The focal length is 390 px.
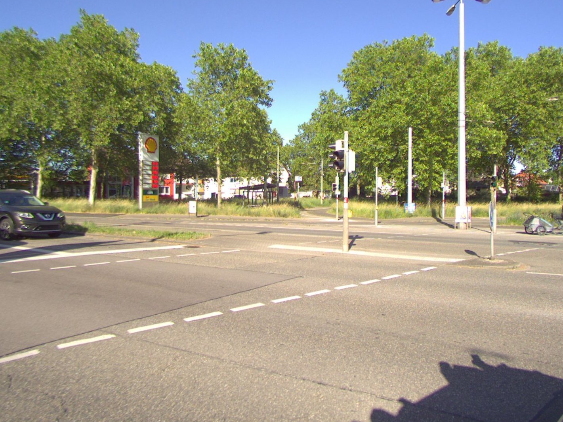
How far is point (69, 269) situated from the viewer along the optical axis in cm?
813

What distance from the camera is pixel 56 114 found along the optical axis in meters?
30.5

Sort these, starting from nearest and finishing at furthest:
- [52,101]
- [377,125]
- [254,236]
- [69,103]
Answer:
[254,236], [69,103], [52,101], [377,125]

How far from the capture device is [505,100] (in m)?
37.3

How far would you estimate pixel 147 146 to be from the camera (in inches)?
1387

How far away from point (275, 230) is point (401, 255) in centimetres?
871

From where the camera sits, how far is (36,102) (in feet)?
99.3

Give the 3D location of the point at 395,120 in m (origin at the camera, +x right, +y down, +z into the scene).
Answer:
(10.61, -8.12, 36.33)

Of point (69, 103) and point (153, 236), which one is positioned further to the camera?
point (69, 103)

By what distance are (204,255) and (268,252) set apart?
68.3 inches

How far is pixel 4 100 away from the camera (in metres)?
37.3

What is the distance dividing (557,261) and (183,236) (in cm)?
1061

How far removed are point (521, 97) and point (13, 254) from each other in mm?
42069

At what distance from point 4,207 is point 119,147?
34805 mm

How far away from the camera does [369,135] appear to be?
4189cm

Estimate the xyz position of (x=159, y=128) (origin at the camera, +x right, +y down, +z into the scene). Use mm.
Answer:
(-10054, -6556, 32228)

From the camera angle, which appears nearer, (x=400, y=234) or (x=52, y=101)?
(x=400, y=234)

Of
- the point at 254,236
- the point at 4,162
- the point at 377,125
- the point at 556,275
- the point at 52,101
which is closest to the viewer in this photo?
the point at 556,275

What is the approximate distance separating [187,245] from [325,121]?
120 ft

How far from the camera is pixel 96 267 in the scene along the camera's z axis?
8.38 meters

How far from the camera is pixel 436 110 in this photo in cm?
3526

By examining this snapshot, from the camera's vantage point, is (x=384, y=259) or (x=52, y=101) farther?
(x=52, y=101)

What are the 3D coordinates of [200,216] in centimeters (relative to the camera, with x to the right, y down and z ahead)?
(-624, 38, 3035)
